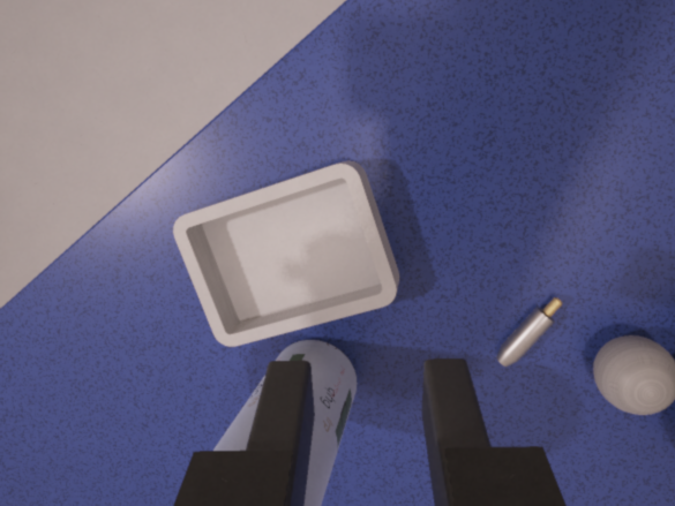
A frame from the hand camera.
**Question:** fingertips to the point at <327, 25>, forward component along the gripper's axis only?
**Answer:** 0.170 m.

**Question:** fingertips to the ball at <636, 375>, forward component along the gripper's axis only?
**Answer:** 0.072 m.

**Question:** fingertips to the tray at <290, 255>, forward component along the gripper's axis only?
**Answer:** 0.141 m.

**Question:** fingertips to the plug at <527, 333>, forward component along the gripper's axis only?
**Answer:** 0.105 m.

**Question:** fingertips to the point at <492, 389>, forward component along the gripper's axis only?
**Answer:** 0.109 m.

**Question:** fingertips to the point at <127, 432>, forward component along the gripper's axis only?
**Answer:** 0.131 m.

